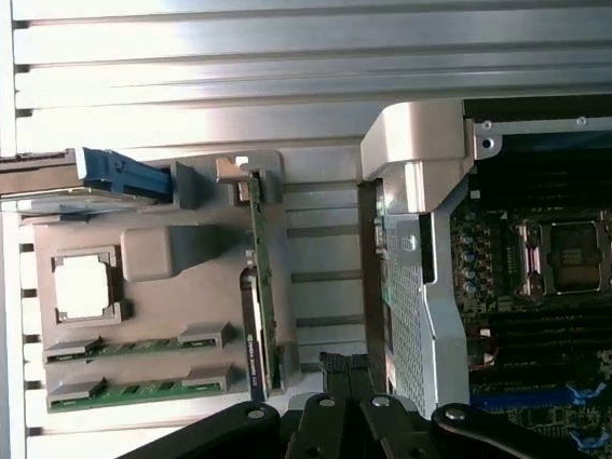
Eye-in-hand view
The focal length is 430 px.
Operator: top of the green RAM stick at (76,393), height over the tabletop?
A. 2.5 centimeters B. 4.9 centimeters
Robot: A. 2.5 centimeters
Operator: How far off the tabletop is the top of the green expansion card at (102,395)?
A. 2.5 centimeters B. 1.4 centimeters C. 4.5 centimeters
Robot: A. 2.5 centimeters
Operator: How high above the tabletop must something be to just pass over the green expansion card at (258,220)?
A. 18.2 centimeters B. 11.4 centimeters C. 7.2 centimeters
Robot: C. 7.2 centimeters
